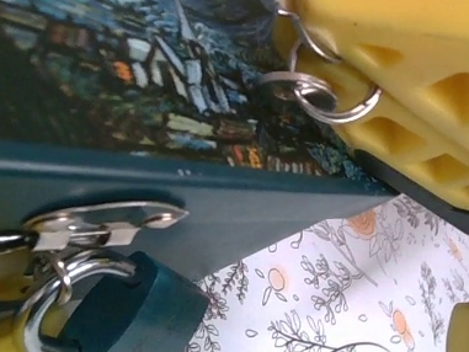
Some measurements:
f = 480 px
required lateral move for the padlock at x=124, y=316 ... left
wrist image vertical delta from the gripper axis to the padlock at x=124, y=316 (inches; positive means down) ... -0.4
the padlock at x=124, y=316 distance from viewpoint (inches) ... 3.2
